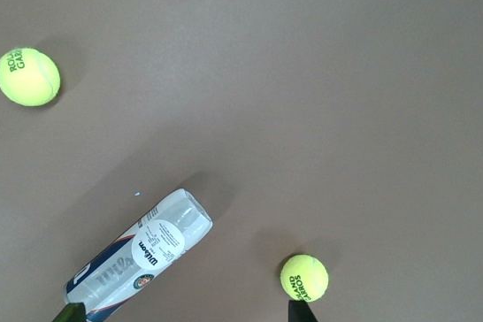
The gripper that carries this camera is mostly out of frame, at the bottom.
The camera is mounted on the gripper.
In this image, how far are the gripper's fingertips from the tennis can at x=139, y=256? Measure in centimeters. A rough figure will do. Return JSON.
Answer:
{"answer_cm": 28}
